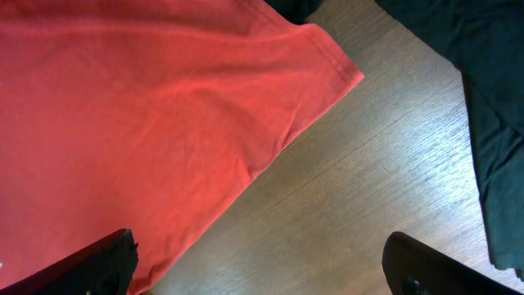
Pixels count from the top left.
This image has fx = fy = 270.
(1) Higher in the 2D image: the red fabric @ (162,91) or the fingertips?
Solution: the red fabric @ (162,91)
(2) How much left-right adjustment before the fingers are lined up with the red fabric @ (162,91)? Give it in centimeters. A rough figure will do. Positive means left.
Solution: +10
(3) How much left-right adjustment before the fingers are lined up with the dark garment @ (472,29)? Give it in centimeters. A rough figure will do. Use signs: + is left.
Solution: -19
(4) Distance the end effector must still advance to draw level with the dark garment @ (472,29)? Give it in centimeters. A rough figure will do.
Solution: 18
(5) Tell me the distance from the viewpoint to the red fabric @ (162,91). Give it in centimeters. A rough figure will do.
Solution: 28
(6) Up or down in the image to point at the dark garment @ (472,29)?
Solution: up
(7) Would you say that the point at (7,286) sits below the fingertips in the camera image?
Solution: yes
